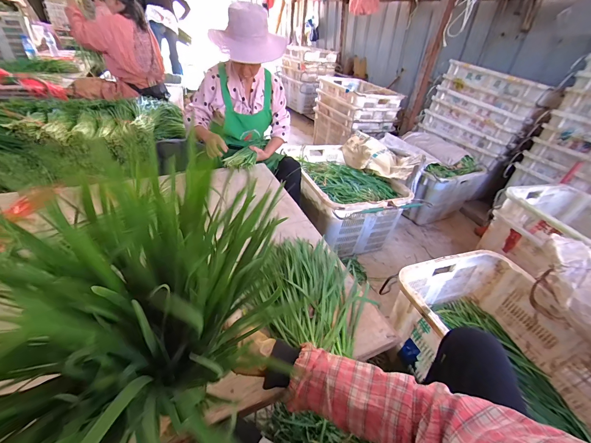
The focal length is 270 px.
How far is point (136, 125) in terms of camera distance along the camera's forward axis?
1309 millimetres

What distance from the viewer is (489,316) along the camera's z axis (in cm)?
96.0

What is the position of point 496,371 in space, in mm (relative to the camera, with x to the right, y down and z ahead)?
(370, 277, 496)

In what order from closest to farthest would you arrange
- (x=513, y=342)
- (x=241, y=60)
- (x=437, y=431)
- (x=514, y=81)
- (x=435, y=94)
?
(x=437, y=431)
(x=513, y=342)
(x=241, y=60)
(x=514, y=81)
(x=435, y=94)

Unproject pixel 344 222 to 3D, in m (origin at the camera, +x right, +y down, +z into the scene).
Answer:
(0.214, 0.006, 1.183)

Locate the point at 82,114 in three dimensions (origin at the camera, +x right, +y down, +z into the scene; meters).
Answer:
(-1.067, -0.537, 1.346)

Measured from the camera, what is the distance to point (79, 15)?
1.629 metres

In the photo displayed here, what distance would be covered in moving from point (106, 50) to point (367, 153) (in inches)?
68.87

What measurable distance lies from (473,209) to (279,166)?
51.19 inches

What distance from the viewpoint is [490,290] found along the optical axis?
0.963 metres

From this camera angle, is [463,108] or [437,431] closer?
[437,431]

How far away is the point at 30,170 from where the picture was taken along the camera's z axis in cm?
123.1

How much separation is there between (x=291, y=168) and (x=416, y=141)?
99.4 centimetres

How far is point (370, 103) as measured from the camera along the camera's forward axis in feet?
6.167

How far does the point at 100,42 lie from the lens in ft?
5.498

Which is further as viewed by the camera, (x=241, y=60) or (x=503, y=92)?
(x=503, y=92)

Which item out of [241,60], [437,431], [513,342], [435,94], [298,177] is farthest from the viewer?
[435,94]

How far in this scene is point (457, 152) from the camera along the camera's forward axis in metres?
1.507

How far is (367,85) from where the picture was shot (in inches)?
86.33

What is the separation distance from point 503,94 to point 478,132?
21.8cm

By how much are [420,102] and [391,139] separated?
1.494 ft

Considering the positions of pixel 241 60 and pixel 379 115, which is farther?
pixel 379 115

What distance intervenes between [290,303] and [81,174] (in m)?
1.340
